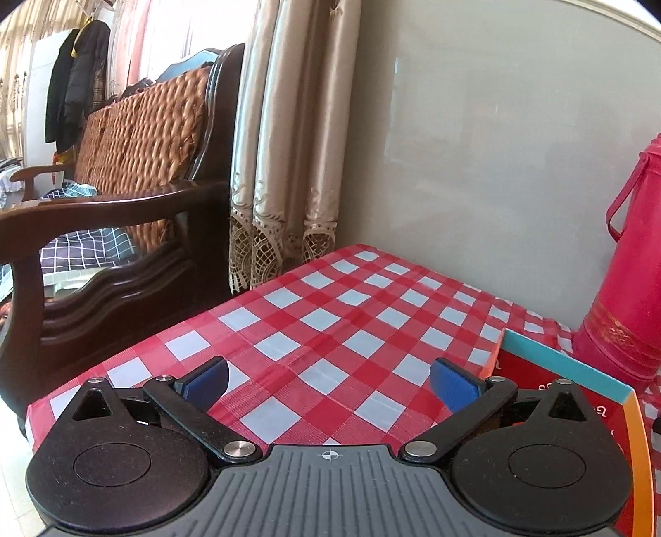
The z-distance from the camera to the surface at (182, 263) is 61.0 centimetres.
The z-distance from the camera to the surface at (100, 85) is 113.9 centimetres.
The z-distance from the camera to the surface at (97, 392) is 7.2 centimetres.
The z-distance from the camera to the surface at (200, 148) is 57.2 centimetres.
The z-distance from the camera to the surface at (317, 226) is 55.2 centimetres.
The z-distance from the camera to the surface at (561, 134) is 32.2 centimetres.
